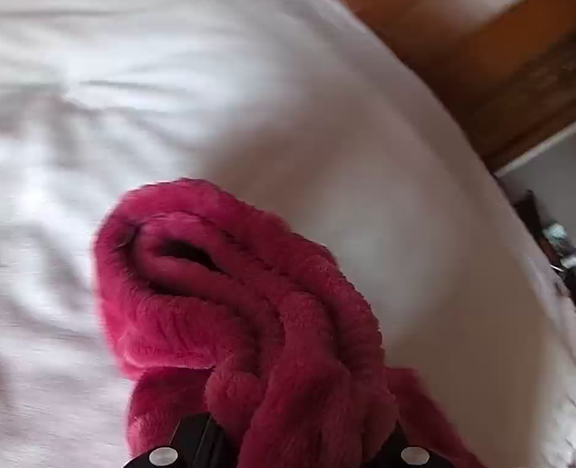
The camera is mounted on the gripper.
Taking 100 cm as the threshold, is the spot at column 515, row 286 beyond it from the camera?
no

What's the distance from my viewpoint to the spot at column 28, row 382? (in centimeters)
roughly 18.4 cm

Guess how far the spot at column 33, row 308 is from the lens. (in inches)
roughly 8.2 in

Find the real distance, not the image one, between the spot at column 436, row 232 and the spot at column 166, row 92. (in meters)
roughly 0.390 m

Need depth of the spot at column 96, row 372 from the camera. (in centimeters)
roughly 21.2 cm

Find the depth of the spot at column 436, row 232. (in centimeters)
roughly 50.4 cm

